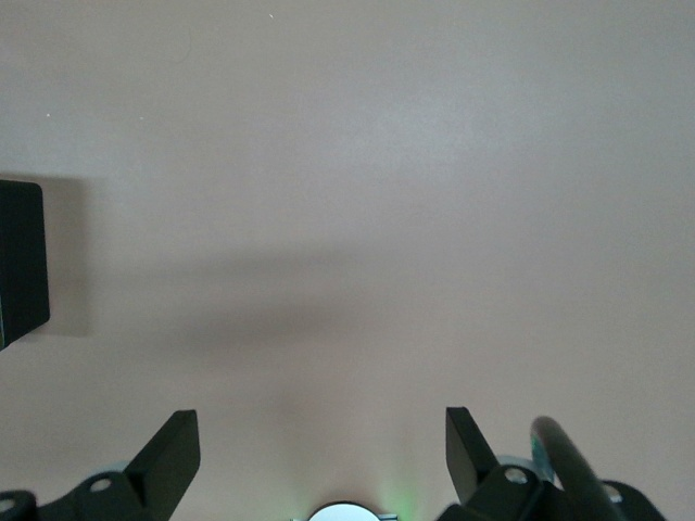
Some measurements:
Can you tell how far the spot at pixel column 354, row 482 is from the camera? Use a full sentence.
Measured from the camera, the spot at pixel column 354, row 482 is 0.719 metres away.

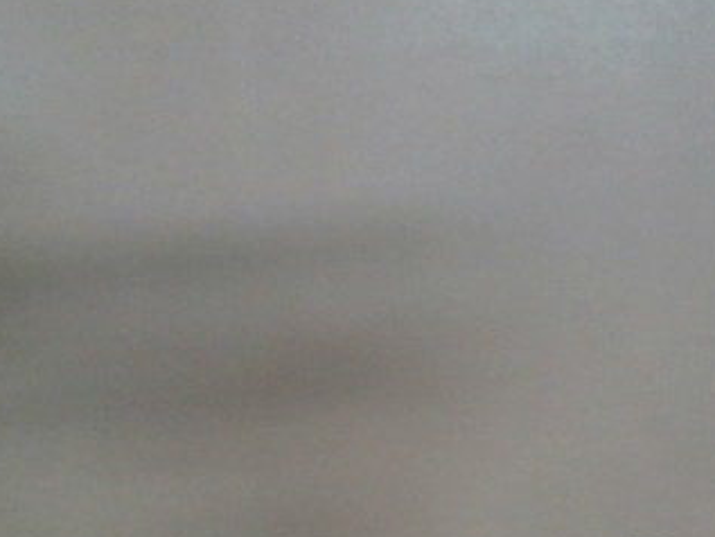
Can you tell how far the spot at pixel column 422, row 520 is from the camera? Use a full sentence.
Measured from the camera, the spot at pixel column 422, row 520 is 0.692 metres away.

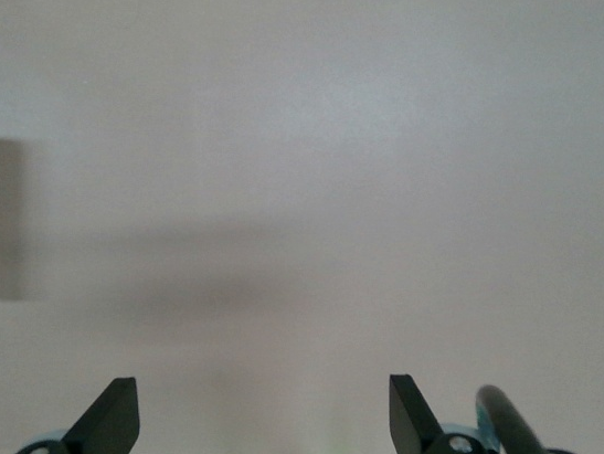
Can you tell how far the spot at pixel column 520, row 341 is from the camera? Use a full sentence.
Measured from the camera, the spot at pixel column 520, row 341 is 0.691 metres away.

